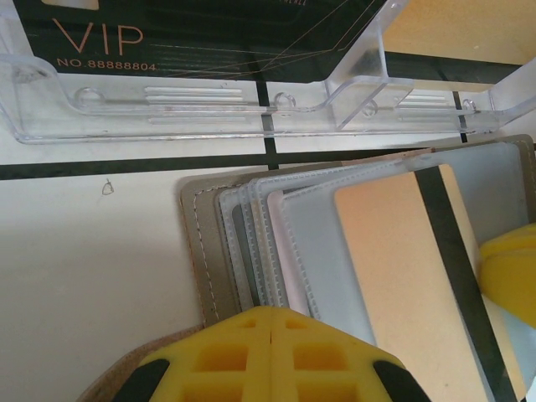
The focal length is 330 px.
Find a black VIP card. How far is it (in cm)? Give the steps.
Position in the image: (168, 34)
Endpoints: (28, 41), (355, 41)
Size in pixels = 355 − 28 = 327 px
Real size ≈ 9.0 cm
Distance = focal length × real size ÷ size in pixels = 330 × 9.0 ÷ 327 = 9.1 cm
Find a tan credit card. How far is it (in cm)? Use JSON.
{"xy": [402, 250], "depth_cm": 10.8}
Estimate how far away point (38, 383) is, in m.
0.08
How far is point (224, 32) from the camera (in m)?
0.09
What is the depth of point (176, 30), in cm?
8.5
